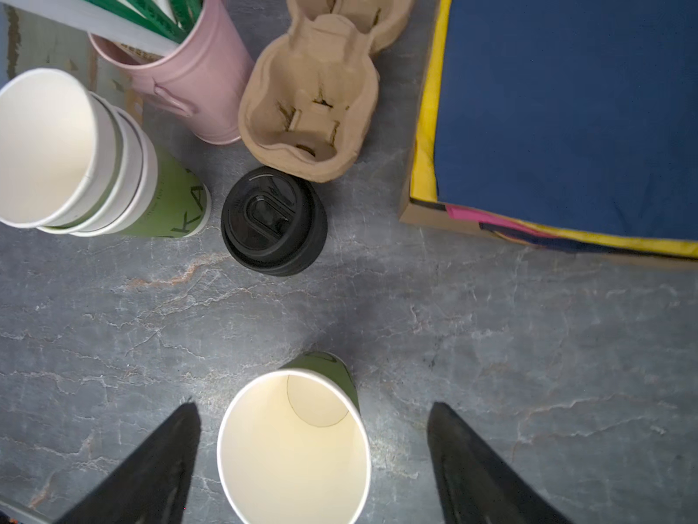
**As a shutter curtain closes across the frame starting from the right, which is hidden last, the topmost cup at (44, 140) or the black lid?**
the topmost cup

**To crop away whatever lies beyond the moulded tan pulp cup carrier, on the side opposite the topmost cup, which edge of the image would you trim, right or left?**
right

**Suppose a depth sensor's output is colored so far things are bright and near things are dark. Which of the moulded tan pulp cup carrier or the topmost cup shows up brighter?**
the moulded tan pulp cup carrier

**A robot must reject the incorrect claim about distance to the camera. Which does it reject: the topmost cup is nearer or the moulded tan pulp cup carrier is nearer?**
the moulded tan pulp cup carrier is nearer

